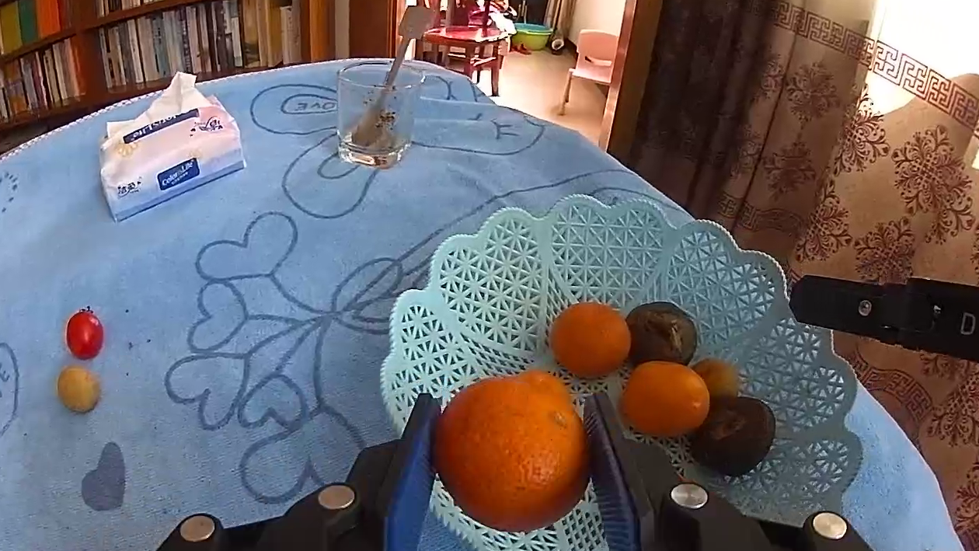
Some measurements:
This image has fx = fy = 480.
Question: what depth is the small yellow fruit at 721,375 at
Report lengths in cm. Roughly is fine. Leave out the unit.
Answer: 22

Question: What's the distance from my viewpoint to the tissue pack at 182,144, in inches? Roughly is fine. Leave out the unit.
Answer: 12

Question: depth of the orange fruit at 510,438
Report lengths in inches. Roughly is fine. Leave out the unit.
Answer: 4

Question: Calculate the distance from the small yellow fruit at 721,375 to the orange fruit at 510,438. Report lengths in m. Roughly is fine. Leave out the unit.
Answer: 0.16

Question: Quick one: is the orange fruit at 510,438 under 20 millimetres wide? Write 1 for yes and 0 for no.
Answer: 0

